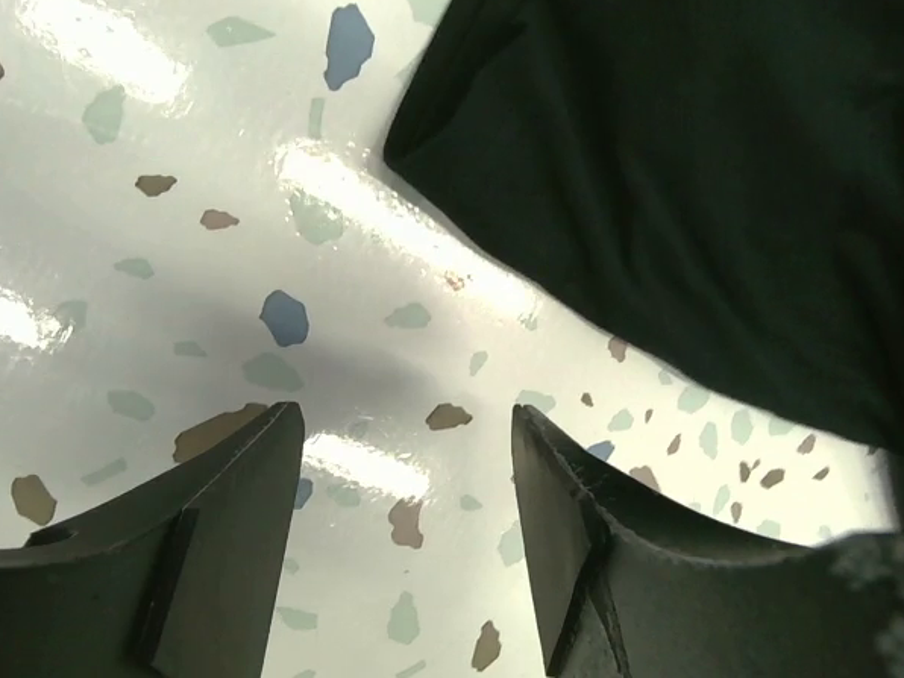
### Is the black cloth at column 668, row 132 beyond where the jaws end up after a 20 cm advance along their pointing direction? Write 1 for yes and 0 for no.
0

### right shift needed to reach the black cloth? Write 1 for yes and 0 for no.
1

